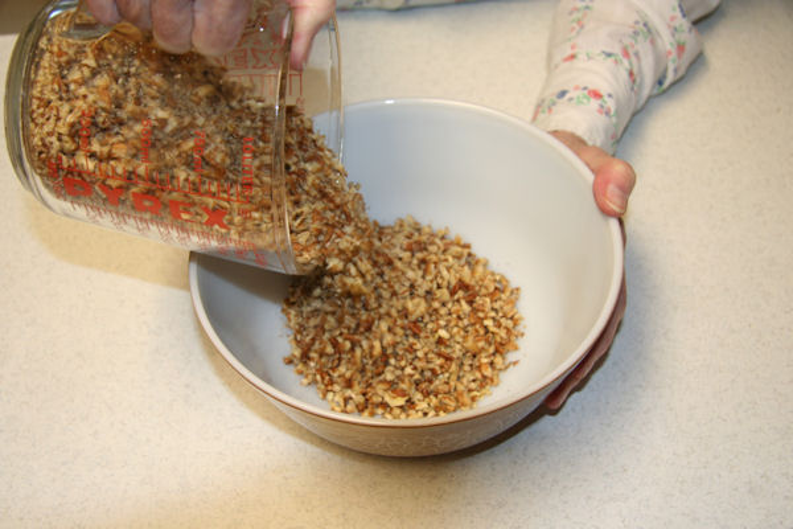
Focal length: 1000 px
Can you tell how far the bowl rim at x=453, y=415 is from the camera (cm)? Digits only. 45.0
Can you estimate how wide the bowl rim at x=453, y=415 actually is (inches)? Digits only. 7.3
